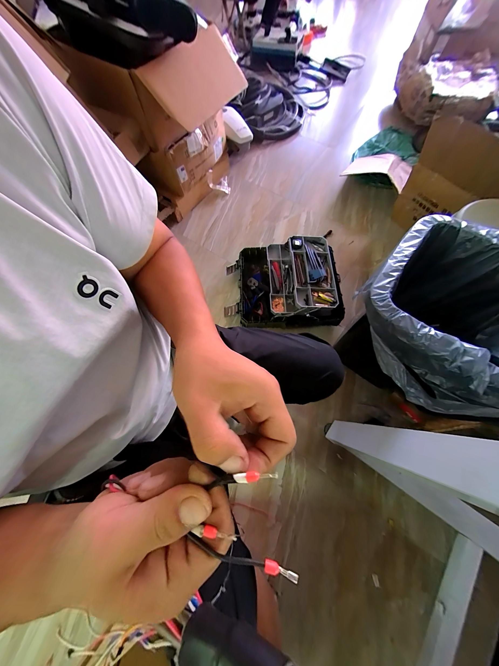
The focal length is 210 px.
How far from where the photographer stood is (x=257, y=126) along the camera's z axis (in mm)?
1413

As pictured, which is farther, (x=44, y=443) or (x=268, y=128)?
(x=268, y=128)

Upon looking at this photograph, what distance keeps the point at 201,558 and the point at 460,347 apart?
0.59 metres

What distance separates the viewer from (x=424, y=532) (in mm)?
747

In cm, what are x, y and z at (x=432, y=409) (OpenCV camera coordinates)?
(43.4, 18.0, 49.7)

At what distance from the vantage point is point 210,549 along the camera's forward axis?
12.0 centimetres

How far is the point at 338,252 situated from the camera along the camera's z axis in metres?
1.24

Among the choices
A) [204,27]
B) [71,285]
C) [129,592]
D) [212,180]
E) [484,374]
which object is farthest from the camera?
[212,180]

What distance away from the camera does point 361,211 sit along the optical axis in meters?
1.30

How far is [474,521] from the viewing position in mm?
595

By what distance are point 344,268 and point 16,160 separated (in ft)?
4.38

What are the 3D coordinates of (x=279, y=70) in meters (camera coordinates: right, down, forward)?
(0.245, -2.160, 1.727)

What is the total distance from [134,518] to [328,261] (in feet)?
3.52

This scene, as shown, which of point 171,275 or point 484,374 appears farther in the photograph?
point 484,374

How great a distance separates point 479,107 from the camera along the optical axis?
1.25m

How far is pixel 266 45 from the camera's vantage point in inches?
67.67

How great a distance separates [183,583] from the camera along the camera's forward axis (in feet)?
0.38

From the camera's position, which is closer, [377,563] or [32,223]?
[32,223]

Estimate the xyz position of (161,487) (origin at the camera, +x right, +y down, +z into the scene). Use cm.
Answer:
(-5.7, 9.9, 13.5)

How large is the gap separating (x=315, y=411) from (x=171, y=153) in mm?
1409

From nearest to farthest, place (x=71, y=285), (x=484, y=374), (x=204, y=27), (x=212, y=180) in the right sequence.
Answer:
(x=71, y=285)
(x=484, y=374)
(x=204, y=27)
(x=212, y=180)

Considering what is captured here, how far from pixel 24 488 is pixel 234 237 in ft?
4.55

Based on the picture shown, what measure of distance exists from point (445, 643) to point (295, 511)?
0.43m
